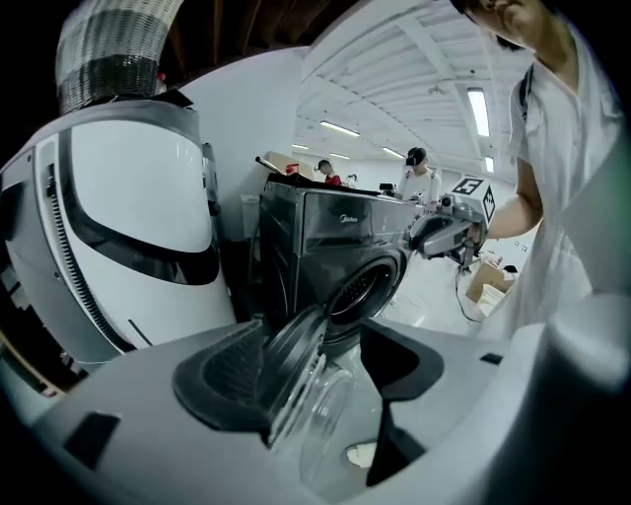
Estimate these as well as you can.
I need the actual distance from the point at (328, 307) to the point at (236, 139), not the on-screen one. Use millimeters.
Around 1668 mm.

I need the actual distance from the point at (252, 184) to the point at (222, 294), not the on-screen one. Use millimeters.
Around 1366 mm.

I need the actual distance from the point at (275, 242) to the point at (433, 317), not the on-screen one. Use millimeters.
Around 2040 mm.

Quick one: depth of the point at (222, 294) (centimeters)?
Around 48.0 cm.

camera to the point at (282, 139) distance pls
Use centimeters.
Around 144.5 cm.

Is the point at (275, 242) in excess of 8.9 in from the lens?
Yes.

